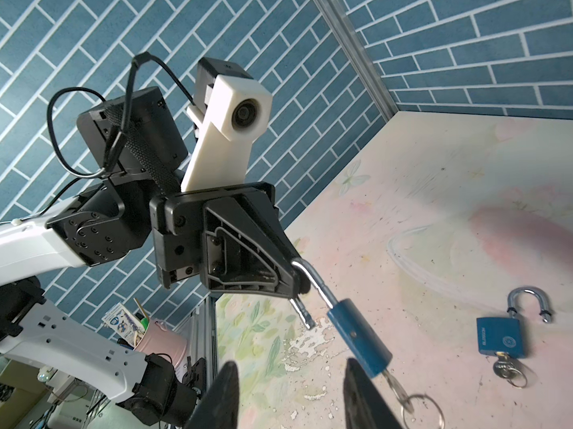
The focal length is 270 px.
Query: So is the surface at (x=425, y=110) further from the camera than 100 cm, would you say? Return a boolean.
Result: False
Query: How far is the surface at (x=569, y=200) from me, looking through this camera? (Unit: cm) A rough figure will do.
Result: Looks like 32 cm.
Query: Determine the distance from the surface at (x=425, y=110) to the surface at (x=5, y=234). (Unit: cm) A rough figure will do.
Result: Roughly 76 cm in a straight line.
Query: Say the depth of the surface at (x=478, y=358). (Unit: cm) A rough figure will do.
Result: The camera is 29 cm from the surface at (x=478, y=358).
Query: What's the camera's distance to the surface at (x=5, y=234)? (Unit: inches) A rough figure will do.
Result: The surface at (x=5, y=234) sits about 10 in away.
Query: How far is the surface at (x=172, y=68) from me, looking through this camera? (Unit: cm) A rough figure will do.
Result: It's roughly 60 cm from the lens.
